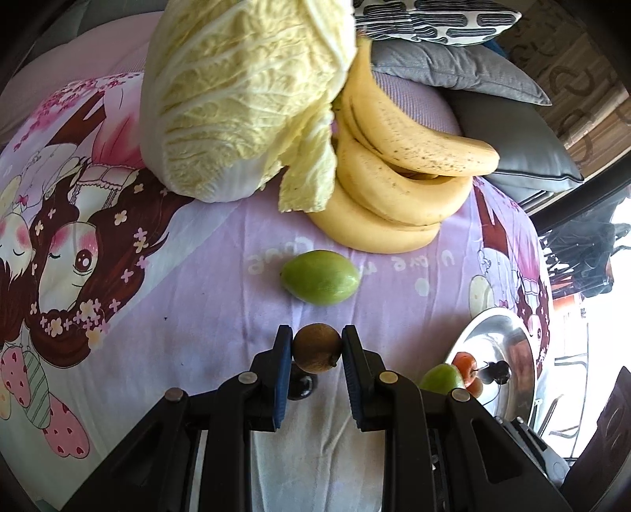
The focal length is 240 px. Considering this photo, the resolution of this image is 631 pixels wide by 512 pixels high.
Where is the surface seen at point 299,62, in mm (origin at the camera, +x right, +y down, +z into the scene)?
(-5, -76, 64)

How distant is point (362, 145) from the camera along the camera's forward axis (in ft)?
0.48

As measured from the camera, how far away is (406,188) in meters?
0.16

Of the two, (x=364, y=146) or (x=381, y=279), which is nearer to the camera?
(x=364, y=146)

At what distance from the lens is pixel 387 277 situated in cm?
20.6

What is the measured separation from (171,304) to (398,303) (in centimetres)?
18.0

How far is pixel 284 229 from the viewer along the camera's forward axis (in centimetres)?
18.3

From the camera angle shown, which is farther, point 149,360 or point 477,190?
point 477,190

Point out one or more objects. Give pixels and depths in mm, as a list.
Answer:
- small round brown fruit [316,347]: 106 mm
- purple cartoon cloth [189,315]: 148 mm
- bananas [398,173]: 172 mm
- dark cherry [302,385]: 145 mm
- pale napa cabbage [241,99]: 71 mm

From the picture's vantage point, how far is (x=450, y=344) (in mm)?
203

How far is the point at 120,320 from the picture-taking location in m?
0.13

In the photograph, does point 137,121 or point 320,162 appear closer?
point 320,162

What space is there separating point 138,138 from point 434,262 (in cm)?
33.1

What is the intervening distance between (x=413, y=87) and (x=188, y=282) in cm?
49.5

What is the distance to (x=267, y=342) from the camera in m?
0.16

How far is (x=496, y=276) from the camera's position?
0.26 m

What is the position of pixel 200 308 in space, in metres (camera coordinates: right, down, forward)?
(-0.078, 0.026, 0.151)

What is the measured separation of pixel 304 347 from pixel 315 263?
6.5 cm
